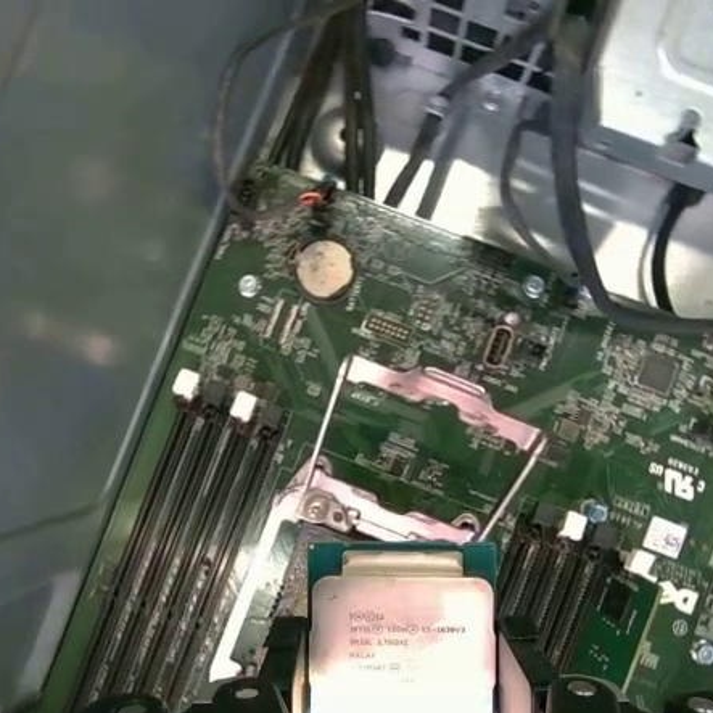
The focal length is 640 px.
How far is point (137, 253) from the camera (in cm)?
17.8
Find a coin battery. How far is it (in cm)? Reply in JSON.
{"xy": [322, 269], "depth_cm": 22.3}
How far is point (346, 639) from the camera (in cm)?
15.0
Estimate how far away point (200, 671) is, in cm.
22.3
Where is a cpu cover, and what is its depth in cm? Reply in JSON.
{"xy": [446, 399], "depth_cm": 22.5}
